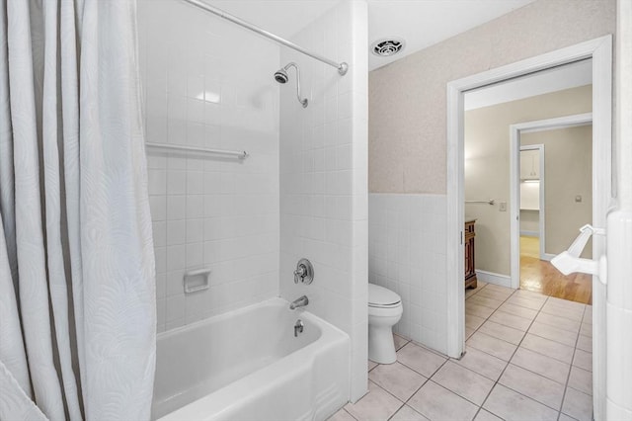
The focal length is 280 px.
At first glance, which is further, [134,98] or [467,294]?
[467,294]

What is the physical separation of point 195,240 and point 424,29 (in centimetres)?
201

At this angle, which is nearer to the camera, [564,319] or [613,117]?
[613,117]

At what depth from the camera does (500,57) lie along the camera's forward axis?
1.73 meters

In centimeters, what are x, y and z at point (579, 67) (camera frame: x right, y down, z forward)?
(245, -133, 260)

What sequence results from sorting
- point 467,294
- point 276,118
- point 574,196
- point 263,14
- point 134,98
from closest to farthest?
point 134,98
point 263,14
point 276,118
point 467,294
point 574,196

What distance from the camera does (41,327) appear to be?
0.69m

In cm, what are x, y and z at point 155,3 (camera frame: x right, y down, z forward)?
(-88, -113, 152)

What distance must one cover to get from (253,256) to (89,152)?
130 cm

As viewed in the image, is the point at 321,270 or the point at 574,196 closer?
the point at 321,270

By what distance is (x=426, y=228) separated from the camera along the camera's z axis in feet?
6.89

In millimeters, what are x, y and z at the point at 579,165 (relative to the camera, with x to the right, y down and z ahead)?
(4047, -691, 4285)

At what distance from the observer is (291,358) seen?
131 centimetres

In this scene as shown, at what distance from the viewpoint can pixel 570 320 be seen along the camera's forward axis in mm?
2453

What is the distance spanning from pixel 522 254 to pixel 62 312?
6.02 m

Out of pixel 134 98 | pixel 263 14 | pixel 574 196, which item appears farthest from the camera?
pixel 574 196

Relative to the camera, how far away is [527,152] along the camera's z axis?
518 cm

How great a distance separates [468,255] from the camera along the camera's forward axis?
3.11m

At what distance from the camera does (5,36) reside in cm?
68

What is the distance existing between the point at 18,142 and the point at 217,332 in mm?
1387

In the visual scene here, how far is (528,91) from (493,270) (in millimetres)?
2111

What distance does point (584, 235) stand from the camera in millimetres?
622

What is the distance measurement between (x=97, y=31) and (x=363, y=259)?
1.41m
